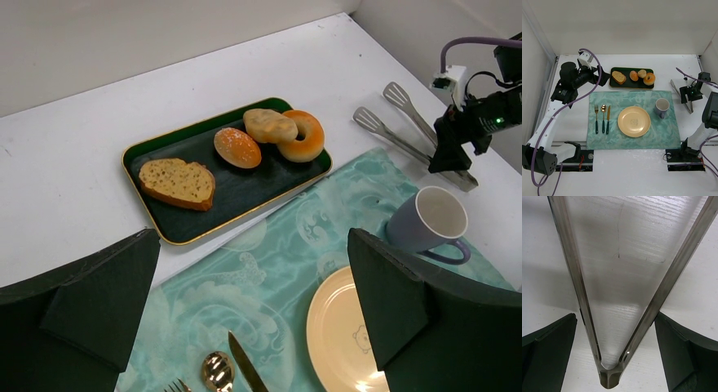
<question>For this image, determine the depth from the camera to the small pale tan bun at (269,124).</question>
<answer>Approx. 49.4 cm</answer>
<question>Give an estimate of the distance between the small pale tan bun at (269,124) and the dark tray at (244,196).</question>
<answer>Approx. 11.8 cm</answer>
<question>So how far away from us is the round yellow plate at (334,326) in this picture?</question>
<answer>Approx. 43.7 cm</answer>
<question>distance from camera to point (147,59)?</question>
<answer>Approx. 56.3 cm</answer>
